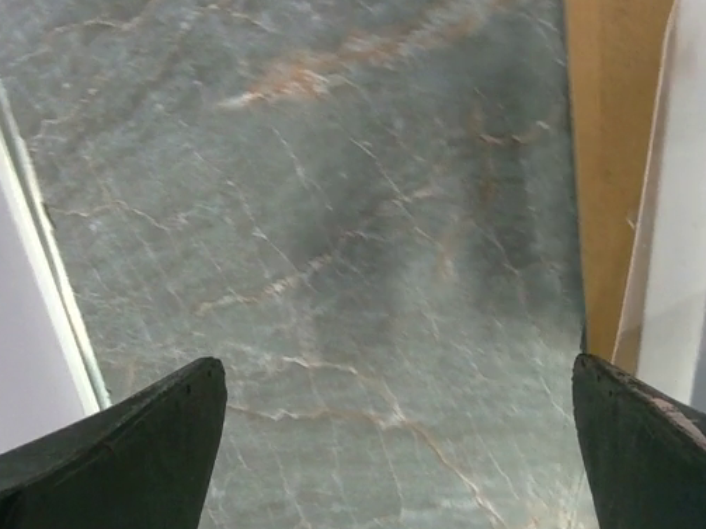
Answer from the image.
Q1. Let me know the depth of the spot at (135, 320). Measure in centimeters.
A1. 21.8

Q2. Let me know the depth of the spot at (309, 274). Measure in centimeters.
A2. 17.7

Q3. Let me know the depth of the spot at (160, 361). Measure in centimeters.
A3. 22.1

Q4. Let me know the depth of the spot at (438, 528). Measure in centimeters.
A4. 19.3

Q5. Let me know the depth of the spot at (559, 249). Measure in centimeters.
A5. 14.2

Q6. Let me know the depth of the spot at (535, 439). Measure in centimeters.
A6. 16.3

